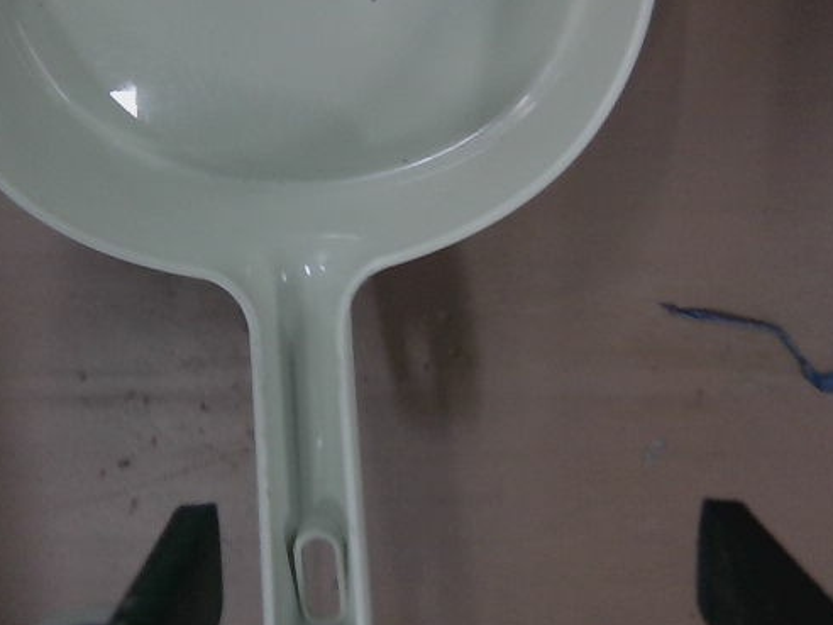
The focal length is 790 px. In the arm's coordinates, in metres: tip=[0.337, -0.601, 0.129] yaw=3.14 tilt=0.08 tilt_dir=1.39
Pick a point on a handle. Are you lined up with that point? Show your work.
Handle: at (317, 602)
Spot straight below the gripper: (434, 316)
Offset right in the picture ≈ -0.038 m
Offset up in the picture ≈ -0.065 m
Picture right, in the arm's axes = (cos(yaw), sin(yaw)) = (cos(3.14), sin(3.14)) = (-1.000, 0.002)
Picture up, in the arm's axes = (-sin(yaw), cos(yaw)) = (-0.002, -1.000)
Move = offset right × picture right + offset up × picture up = -0.038 × (-1.000, 0.002) + (-0.065) × (-0.002, -1.000) = (0.038, 0.065) m
Target = tip + move = (0.337, -0.601) + (0.038, 0.065) = (0.375, -0.536) m
Distance to move = √(0.038² + 0.065²) = 0.075 m
Lined up (within 0.02 m)? 0.075 ≥ 0.02, so no
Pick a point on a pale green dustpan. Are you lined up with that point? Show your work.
Pale green dustpan: at (268, 63)
Spot straight below the gripper: (434, 316)
Offset right in the picture ≈ -0.056 m
Offset up in the picture ≈ 0.095 m
Picture right, in the arm's axes = (cos(yaw), sin(yaw)) = (cos(3.14), sin(3.14)) = (-1.000, 0.002)
Picture up, in the arm's axes = (-sin(yaw), cos(yaw)) = (-0.002, -1.000)
Move = offset right × picture right + offset up × picture up = -0.056 × (-1.000, 0.002) + 0.095 × (-0.002, -1.000) = (0.056, -0.095) m
Target = tip + move = (0.337, -0.601) + (0.056, -0.095) = (0.393, -0.696) m
Distance to move = √(0.056² + (-0.095)²) = 0.110 m
Lined up (within 0.02 m)? 0.110 ≥ 0.02, so no
